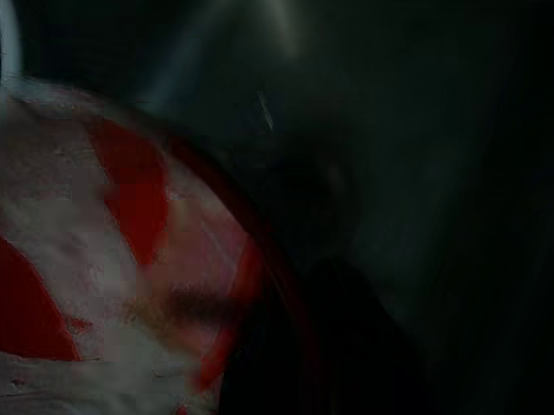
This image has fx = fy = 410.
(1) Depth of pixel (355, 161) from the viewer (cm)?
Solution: Pixel (355, 161) sits about 33.6 centimeters away.
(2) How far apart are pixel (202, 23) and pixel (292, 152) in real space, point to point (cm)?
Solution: Just about 15.4 centimeters.
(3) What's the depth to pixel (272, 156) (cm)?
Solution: About 35.3 centimeters from the camera.
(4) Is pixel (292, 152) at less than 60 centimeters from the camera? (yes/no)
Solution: Yes
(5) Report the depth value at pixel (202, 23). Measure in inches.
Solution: I'd say 15.1 inches.
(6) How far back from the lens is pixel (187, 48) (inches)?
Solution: That's 14.9 inches.
